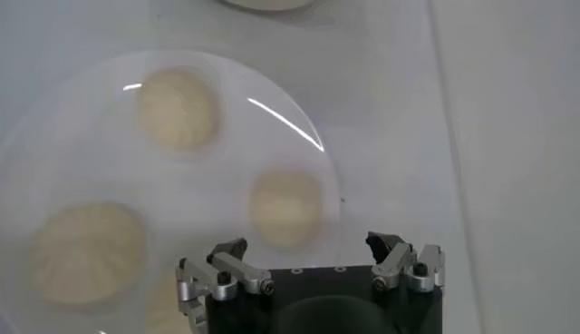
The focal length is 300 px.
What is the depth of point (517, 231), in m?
0.467
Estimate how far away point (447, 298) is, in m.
0.414
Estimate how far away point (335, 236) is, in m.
0.360
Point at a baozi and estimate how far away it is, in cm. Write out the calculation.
Pixel: (286, 207)
Endpoints: (286, 170), (286, 249)
Apparent size = 249 - 170 = 79 px
True size ~ 9.0 cm
Depth = focal length * true size / apparent size = 300 * 9.0 / 79 = 34.2 cm
